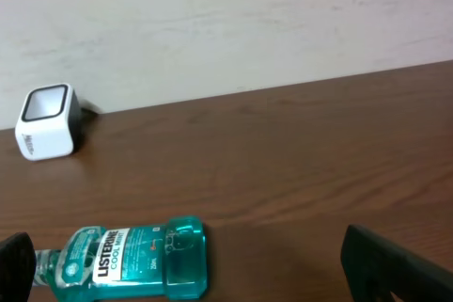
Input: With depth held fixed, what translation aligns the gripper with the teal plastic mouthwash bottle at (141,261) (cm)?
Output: 3.4 centimetres left / 11.9 centimetres down.
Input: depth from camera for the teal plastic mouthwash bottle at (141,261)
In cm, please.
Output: 25.1 centimetres.
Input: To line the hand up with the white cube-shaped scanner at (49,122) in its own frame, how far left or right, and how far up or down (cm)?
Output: 20.7 centimetres left / 9.1 centimetres down.
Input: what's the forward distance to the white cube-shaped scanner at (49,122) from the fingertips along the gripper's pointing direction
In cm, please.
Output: 36.9 centimetres.
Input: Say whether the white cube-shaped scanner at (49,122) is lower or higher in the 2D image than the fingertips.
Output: Higher.
